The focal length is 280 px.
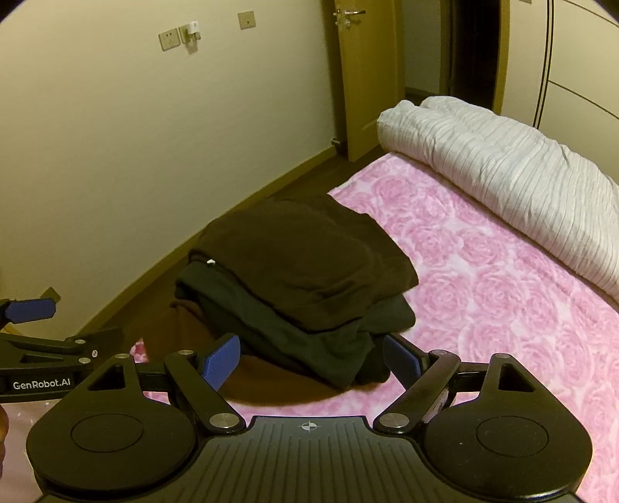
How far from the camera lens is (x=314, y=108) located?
154.2 centimetres

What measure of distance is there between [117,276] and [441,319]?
4.585 ft

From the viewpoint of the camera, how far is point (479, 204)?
0.676m

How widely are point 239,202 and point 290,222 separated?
3.511 feet

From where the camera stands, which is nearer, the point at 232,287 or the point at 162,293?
the point at 232,287

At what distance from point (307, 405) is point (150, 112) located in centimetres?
120.4

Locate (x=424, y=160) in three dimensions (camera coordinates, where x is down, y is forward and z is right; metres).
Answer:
(-0.332, 0.759, 0.367)

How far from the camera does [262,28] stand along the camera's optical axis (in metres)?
1.010

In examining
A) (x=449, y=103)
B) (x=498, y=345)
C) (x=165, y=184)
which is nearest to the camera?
(x=498, y=345)

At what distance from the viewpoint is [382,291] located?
47.7 cm

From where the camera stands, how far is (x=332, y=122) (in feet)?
5.598

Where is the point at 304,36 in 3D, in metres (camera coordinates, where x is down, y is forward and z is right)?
(-1.276, 1.178, 0.021)

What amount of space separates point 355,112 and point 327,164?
397 mm

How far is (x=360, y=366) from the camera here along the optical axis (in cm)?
40.1

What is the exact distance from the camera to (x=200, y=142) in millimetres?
1196

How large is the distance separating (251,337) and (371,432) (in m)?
0.414

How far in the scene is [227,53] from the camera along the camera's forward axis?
99.9cm

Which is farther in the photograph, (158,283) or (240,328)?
(158,283)

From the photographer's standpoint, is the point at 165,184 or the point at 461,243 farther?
the point at 165,184

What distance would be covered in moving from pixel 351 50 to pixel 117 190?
1443 mm

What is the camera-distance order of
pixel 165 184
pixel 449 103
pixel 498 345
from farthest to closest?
pixel 165 184, pixel 449 103, pixel 498 345

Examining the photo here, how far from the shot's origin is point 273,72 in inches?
47.77

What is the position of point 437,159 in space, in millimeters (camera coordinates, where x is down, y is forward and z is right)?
(-317, 708, 386)
